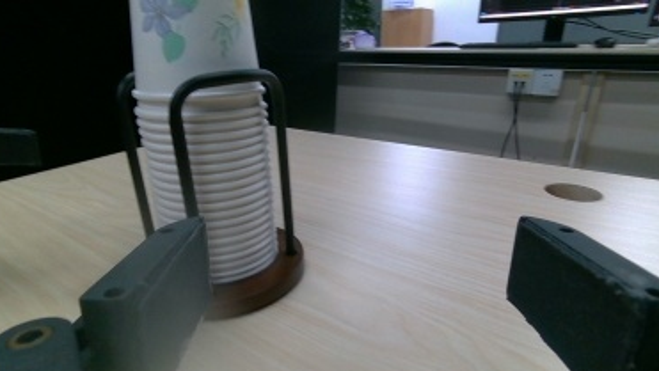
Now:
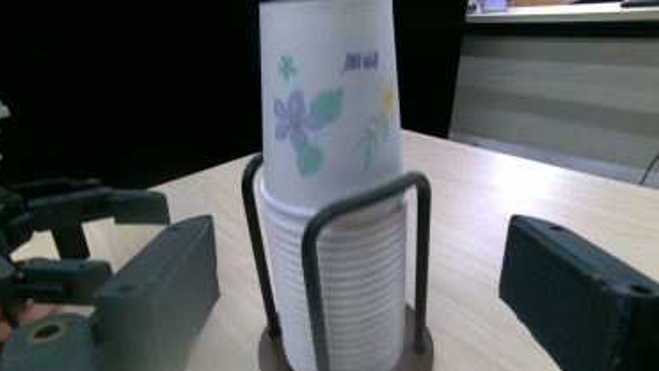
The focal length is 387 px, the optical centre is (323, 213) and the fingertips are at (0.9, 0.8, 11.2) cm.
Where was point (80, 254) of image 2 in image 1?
out of view
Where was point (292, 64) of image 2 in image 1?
out of view
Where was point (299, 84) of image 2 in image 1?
out of view
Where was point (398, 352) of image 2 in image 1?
[271, 251]
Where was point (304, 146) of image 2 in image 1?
[168, 33]
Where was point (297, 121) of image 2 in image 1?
[161, 12]
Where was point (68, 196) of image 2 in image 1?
out of view
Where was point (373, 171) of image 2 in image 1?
[230, 61]
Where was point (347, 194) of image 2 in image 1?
[207, 72]
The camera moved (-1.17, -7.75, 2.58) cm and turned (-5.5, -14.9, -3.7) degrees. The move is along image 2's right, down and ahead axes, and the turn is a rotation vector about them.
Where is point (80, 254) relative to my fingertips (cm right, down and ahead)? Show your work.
Match in image 1: out of view, so can't triangulate
Depth by eye ≈ 26.7 cm
Right of the camera ≈ -16.9 cm
Down from the camera ≈ 2.9 cm
Offset = (right, down, depth) - fingertips = (-16.9, 2.9, 26.7) - (0.9, 0.8, 11.2) = (-17.8, 2.1, 15.5) cm
Between the fingers? no
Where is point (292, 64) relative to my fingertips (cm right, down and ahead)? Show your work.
Match in image 1: out of view, so can't triangulate
Depth by eye ≈ 14.7 cm
Right of the camera = (x - centre x) · depth / focal length = (292 - 323) · 14.7 / 387 = -1.2 cm
Down from the camera = (y - centre y) · depth / focal length = (64 - 213) · 14.7 / 387 = -5.7 cm
Offset = (right, down, depth) - fingertips = (-1.2, -5.7, 14.7) - (0.9, 0.8, 11.2) = (-2.1, -6.5, 3.5) cm
Between the fingers? no
